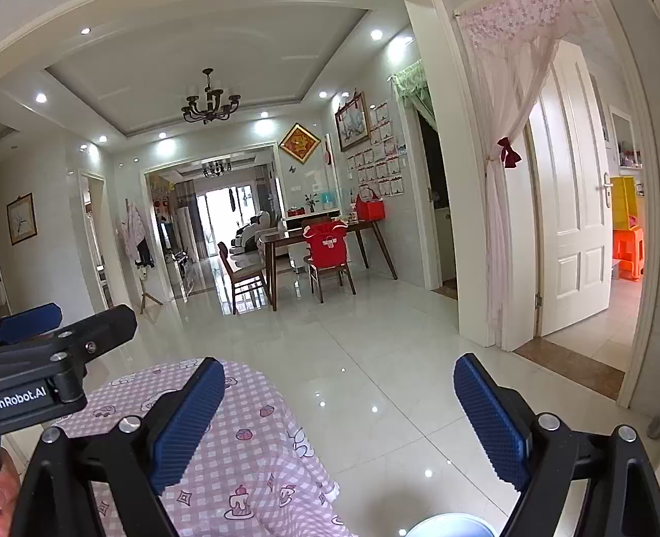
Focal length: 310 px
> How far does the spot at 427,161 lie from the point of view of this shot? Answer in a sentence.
The distance between the camera and the spot at 427,161 comes out to 9.1 ft.
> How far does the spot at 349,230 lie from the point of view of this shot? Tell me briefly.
The depth of the spot at 349,230 is 11.0 ft.
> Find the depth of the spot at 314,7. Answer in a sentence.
The distance from the camera to the spot at 314,7 is 6.2 ft.
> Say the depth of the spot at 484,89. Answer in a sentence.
The camera is separated from the spot at 484,89 by 4.3 ft.
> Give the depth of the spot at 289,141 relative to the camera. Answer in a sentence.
From the viewpoint of this photo, the spot at 289,141 is 15.3 ft away.
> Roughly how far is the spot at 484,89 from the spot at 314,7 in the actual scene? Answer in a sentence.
The Euclidean distance from the spot at 484,89 to the spot at 314,7 measures 5.3 ft.
